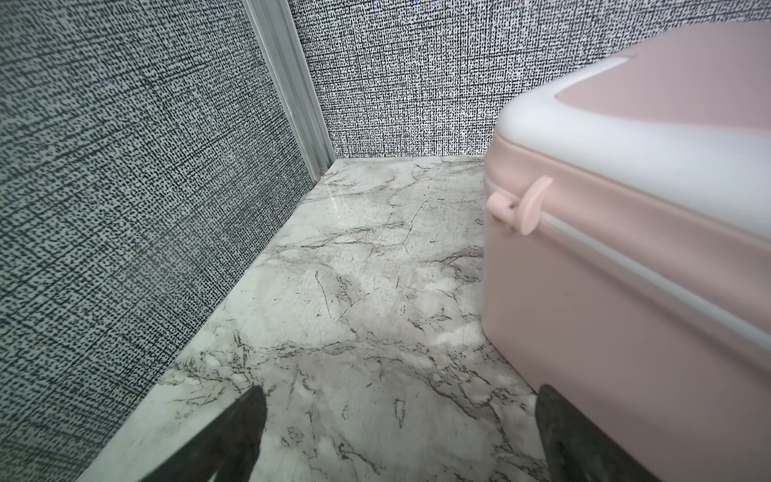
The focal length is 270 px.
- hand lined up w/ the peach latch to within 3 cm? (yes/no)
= No.
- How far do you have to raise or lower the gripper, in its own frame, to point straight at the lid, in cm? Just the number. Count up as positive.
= 8.4
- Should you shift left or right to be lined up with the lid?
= right
